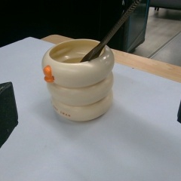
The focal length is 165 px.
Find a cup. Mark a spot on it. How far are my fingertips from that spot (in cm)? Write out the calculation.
Where the fingertips would meet: at (98, 99), depth ≈ 11.2 cm
Cup: at (78, 81), depth ≈ 20.5 cm
Forward = object depth − fingertip depth = 20.5 − 11.2 = 9.3 cm
Right of the fingertips ≈ -1.7 cm
Down from the fingertips ≈ -1.8 cm
Total distance = √(forward² + right² + down²) = √(9.3² + (-1.7)² + (-1.8)²) = 9.6 cm
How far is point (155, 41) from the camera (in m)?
2.21
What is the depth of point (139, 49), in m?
2.07
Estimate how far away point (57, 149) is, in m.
0.22
